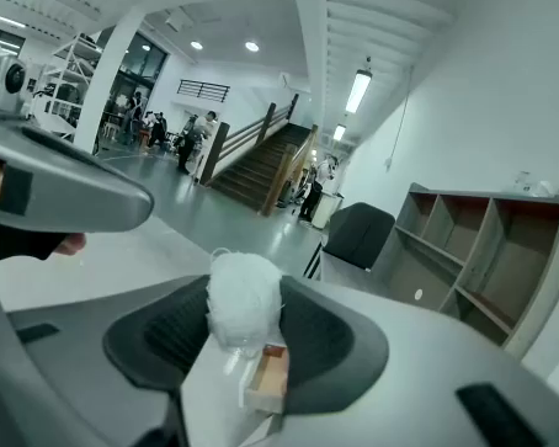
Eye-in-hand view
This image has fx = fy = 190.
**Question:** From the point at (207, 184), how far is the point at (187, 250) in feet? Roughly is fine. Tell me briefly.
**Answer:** roughly 7 ft

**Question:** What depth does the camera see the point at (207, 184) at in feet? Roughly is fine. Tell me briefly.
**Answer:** Roughly 11 ft from the viewpoint.

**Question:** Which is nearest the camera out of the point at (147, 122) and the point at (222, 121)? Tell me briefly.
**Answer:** That would be the point at (222, 121).

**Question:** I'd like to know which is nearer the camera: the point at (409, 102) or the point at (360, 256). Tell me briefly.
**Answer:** The nearer one is the point at (360, 256).

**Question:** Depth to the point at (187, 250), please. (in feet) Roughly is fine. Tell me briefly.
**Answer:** 5 ft, roughly.

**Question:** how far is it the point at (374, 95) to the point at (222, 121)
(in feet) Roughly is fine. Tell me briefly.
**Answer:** I get 9 ft.

